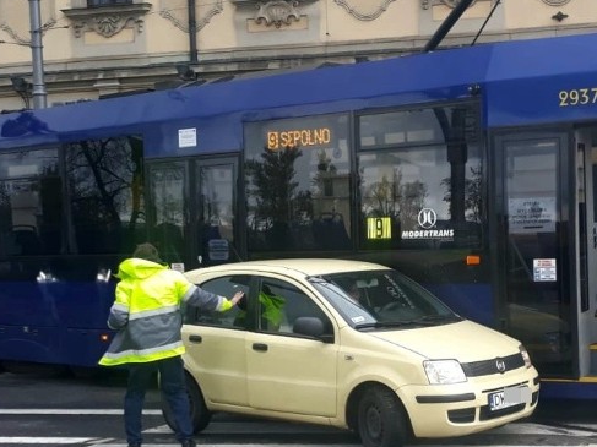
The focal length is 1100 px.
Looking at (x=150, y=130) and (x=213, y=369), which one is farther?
(x=150, y=130)

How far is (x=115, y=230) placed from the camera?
13065mm

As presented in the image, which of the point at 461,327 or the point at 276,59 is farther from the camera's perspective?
the point at 276,59

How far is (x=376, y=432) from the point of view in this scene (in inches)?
331

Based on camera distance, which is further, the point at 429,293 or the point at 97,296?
the point at 97,296

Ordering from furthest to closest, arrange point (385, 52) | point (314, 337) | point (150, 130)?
point (385, 52)
point (150, 130)
point (314, 337)

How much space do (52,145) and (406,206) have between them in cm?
534

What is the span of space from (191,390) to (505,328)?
9.25 ft

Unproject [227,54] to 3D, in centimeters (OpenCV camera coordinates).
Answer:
(-152, -363, 2371)

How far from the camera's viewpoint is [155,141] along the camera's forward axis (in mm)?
12699

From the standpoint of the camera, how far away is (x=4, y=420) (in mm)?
11272

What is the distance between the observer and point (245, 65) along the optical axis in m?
23.5

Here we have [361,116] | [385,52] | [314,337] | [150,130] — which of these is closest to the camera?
[314,337]

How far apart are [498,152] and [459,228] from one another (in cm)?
80

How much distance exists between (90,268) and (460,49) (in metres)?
5.46

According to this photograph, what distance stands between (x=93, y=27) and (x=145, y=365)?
56.4ft

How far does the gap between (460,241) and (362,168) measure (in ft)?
4.28

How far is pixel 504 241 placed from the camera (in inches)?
385

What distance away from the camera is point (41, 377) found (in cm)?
1465

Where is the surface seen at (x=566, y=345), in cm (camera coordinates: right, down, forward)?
(231, 106, 941)

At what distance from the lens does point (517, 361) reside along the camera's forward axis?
8.67m

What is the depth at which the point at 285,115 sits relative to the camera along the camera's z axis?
1141 cm

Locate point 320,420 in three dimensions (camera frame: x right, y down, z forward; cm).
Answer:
(18, 157, 881)
